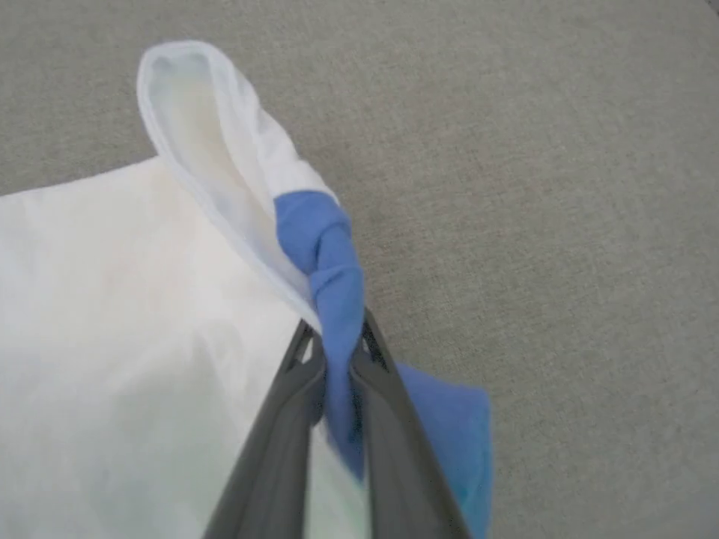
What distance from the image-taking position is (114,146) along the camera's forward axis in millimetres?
170

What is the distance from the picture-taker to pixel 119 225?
6.19 inches

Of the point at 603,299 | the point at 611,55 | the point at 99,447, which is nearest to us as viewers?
the point at 99,447

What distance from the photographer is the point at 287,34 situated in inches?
7.90

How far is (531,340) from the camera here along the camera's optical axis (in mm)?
161

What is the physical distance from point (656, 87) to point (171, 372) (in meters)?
0.279

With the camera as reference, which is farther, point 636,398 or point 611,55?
point 611,55

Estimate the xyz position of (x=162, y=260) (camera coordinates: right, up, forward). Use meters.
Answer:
(-0.086, 0.004, 0.156)

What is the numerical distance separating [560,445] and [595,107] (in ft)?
0.543

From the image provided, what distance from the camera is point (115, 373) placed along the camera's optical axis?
0.144 meters

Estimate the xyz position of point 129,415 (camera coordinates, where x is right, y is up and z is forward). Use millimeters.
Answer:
(-93, -59, 142)

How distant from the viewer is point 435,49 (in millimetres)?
201

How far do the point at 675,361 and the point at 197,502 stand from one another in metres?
0.204

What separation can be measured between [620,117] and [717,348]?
0.388 ft

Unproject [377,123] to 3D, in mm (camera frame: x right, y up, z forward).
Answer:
(8, 72, 182)

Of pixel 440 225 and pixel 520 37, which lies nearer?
pixel 440 225

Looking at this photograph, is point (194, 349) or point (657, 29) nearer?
point (194, 349)

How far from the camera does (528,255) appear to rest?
0.170 m

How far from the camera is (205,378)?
0.147m

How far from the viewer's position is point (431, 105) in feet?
0.617

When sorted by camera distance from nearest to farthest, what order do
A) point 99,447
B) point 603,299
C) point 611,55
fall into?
point 99,447
point 603,299
point 611,55

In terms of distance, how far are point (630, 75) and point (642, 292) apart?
0.122 m

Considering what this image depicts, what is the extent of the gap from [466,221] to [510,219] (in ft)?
0.068
